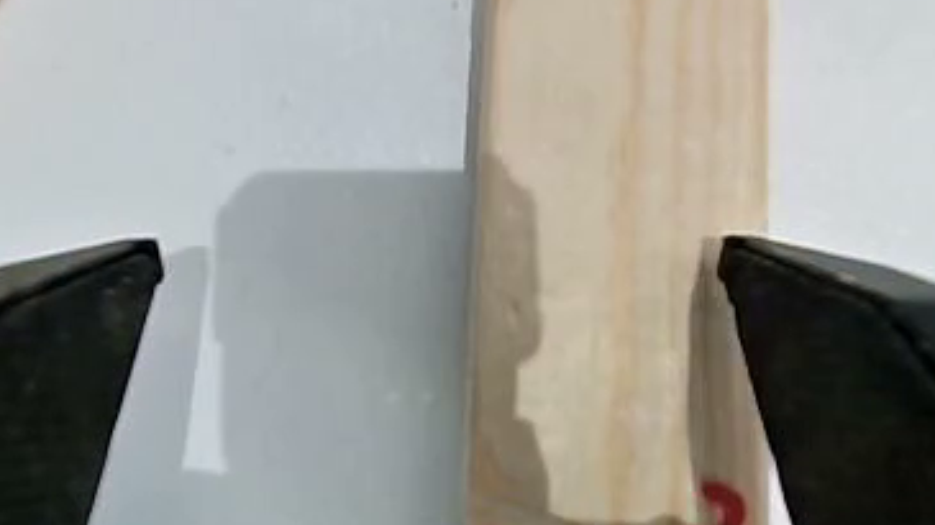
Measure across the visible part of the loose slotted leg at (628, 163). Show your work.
Real size ≈ 3.9 cm
Edge pixels: (472, 162), (766, 164)
Size in pixels = √((766 − 472)² + (164 − 162)²) = 294 px
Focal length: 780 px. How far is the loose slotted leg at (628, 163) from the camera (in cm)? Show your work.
Depth = focal length × real size ÷ size in pixels = 780 × 3.9 ÷ 294 = 10.3 cm
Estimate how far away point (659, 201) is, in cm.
9.9
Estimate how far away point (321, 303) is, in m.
0.118
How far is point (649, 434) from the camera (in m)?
0.093
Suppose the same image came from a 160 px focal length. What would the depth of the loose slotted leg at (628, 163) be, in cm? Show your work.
Depth = focal length × real size ÷ size in pixels = 160 × 3.9 ÷ 294 = 2.1 cm
